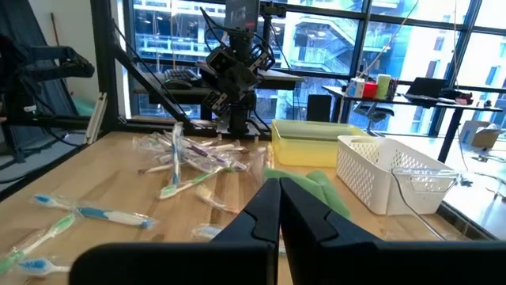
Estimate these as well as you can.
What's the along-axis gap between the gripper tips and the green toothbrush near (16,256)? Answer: about 12.9 cm
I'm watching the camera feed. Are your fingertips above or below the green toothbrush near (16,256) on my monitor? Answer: above
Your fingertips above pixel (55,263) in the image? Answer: yes
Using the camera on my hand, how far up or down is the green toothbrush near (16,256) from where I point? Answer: down by 16.7 cm
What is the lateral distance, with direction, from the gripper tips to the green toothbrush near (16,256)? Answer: left by 28.4 cm
